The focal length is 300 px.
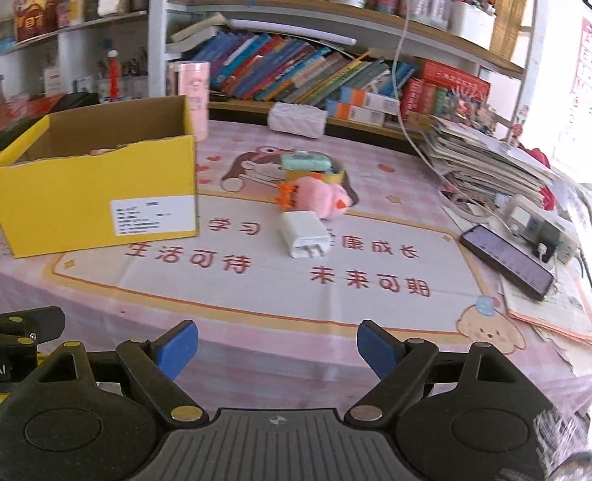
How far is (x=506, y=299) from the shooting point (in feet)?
1.009

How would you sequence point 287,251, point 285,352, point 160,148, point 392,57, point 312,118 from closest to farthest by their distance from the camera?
point 285,352, point 160,148, point 287,251, point 312,118, point 392,57

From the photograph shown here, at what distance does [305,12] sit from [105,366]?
0.823m

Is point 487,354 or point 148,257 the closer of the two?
point 487,354

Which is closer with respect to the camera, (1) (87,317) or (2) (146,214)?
(1) (87,317)

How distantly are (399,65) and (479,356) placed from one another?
80.1cm

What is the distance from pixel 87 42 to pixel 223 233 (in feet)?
3.268

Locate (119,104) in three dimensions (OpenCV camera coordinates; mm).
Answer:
(-258, -206, 367)

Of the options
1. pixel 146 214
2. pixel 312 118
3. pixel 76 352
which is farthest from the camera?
pixel 312 118

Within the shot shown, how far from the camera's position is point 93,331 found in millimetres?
237

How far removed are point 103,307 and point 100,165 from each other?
0.424 feet

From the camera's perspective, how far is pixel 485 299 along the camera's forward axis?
1.013 ft

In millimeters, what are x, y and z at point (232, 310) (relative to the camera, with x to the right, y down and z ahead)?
(-54, 60, 252)

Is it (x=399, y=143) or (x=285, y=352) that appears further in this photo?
(x=399, y=143)

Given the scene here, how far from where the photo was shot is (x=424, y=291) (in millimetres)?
306

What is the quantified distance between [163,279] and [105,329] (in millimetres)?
76

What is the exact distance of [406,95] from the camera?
683 millimetres

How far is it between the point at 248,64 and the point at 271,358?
70.9 centimetres

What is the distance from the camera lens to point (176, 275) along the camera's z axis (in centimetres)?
27.3

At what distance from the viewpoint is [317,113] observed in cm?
63.0

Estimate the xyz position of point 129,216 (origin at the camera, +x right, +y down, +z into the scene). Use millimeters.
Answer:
(-167, -25, 275)

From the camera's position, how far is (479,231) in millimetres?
411

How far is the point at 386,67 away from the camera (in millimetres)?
658
